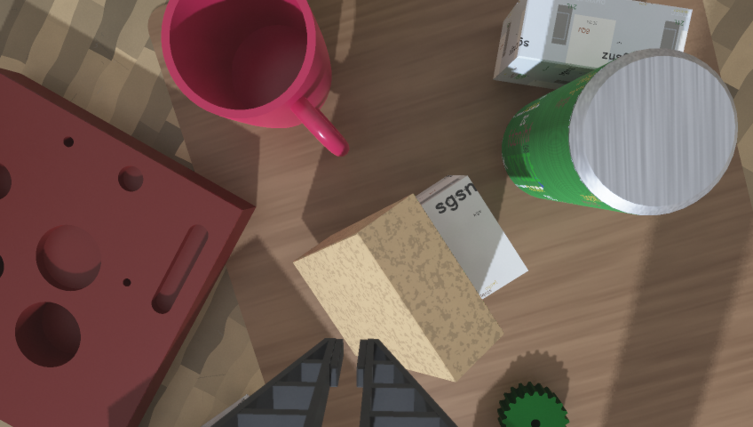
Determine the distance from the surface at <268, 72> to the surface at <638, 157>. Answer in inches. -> 8.7 in
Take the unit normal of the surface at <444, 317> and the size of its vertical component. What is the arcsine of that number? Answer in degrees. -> 60°
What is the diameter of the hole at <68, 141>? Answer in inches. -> 0.3 in
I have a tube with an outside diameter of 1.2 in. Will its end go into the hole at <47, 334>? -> yep
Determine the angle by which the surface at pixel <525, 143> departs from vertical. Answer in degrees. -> 0°
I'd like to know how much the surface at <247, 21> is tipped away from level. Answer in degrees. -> 86°
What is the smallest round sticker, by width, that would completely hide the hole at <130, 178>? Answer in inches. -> 0.6 in
